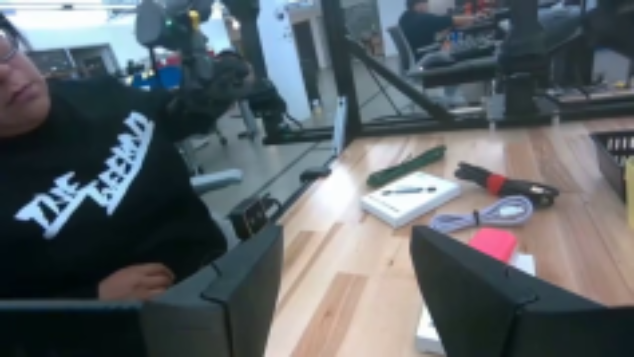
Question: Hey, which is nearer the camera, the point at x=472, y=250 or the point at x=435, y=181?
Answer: The point at x=472, y=250

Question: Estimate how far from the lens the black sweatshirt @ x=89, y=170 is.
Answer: Approximately 42.3 cm

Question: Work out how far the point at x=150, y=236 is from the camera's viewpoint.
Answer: Approximately 47.1 cm

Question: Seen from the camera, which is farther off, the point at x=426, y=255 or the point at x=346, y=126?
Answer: The point at x=346, y=126

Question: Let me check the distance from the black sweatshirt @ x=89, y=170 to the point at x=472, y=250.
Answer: Approximately 48.4 cm

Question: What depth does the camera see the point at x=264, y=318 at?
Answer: Approximately 8.3 cm

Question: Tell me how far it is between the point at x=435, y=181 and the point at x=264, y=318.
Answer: Approximately 43.3 cm

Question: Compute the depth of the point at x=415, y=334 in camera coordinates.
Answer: Approximately 27.0 cm

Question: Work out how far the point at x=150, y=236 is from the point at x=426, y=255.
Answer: Approximately 47.2 cm

